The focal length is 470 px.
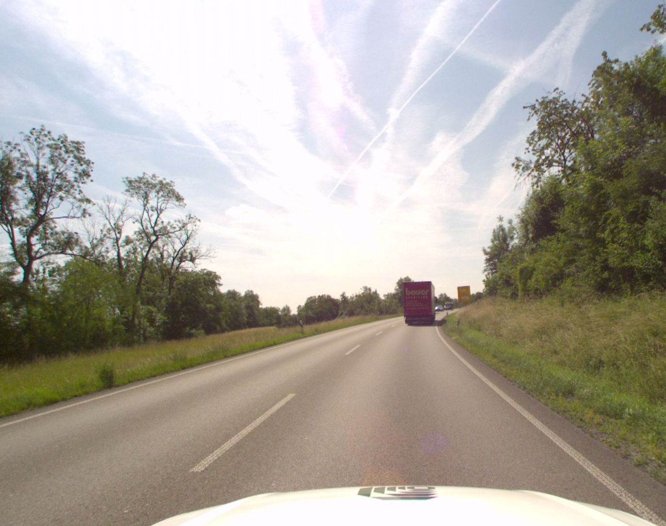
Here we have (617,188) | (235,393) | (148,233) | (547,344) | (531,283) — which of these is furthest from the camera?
(148,233)

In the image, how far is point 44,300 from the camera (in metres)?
38.7

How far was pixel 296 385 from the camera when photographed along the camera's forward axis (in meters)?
9.70

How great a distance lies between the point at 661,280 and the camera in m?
12.4

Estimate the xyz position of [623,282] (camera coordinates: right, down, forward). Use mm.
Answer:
(10049, 654, 15225)

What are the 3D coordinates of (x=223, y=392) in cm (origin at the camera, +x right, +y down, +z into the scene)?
(-204, 248, 927)

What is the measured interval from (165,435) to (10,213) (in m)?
46.2

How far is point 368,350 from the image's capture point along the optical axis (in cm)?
1754

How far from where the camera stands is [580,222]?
18380mm

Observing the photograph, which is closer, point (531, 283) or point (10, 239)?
point (531, 283)

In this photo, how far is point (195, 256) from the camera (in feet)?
222

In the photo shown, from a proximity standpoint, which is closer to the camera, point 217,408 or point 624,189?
point 217,408

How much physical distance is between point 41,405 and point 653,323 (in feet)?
40.6

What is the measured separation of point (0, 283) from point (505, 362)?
3750 cm

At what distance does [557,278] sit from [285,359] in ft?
46.0

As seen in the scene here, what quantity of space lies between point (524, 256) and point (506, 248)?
669 centimetres

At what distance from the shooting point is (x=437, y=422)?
595cm

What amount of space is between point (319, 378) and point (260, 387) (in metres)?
1.40

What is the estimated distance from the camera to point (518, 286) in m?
31.8

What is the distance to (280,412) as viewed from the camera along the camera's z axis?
7.07m

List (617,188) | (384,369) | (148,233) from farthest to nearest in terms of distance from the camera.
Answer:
1. (148,233)
2. (617,188)
3. (384,369)

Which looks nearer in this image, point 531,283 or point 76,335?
point 531,283

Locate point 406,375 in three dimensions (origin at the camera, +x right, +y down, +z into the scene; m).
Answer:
(1.74, 2.57, 10.61)
